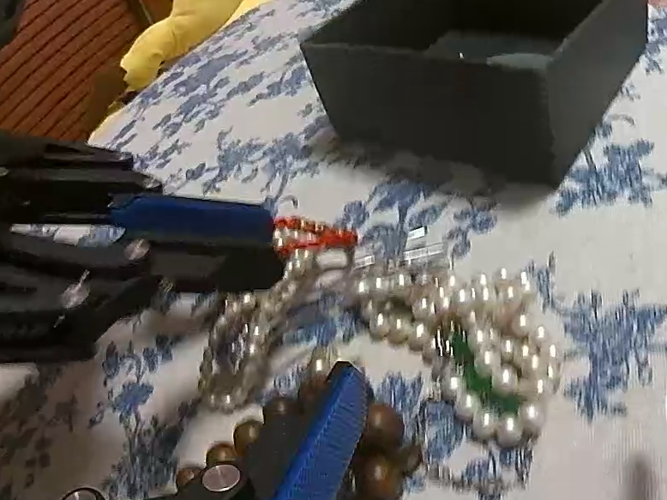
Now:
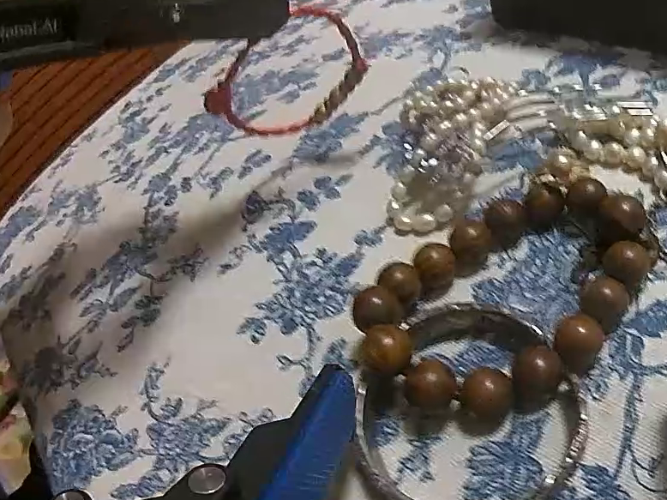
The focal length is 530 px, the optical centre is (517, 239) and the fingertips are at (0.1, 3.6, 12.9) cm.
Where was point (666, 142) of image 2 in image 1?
[445, 325]
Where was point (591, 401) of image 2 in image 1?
out of view
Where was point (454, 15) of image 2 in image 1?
[306, 120]
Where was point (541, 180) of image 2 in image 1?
[315, 372]
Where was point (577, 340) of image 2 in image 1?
out of view
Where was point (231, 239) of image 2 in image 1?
[96, 392]
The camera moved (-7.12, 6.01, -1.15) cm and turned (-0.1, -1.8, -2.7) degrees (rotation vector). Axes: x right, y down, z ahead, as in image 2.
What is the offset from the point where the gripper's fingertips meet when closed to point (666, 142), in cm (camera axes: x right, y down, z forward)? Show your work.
Same point in image 1: (445, 325)
Lens distortion: small
Without the rotation = (445, 325) rotated by (0.1, 1.8, 2.7) degrees = (458, 321)
Shift in x = 458 − 666 = -208 px
Pixels from centre = 458 − 517 = -59 px
Depth = (focal length × move right − pixels from centre × move ahead) ÷ shift = (530 × (-7.12) − (-59) × (-1.15)) ÷ (-208) = (-3773.6 − 67.85) ÷ (-208) = -3841.45 ÷ (-208) = 18.5 cm
Right of the camera ≈ 5.4 cm
Down from the camera ≈ -3.5 cm
Offset = (right, down, depth) − fingertips = (5.4, -3.5, 18.5) − (0.1, 3.6, 12.9) = (5.3, -7.1, 5.6) cm
Between the fingers? no
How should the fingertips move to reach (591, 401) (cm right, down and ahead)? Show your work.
Same point in image 1: out of view, so can't triangulate
Depth by eye ≈ 13.2 cm
Right of the camera ≈ 1.9 cm
Down from the camera ≈ 4.2 cm
Offset = (right, down, depth) − fingertips = (1.9, 4.2, 13.2) − (0.1, 3.6, 12.9) = (1.8, 0.6, 0.3) cm
Between the fingers? yes
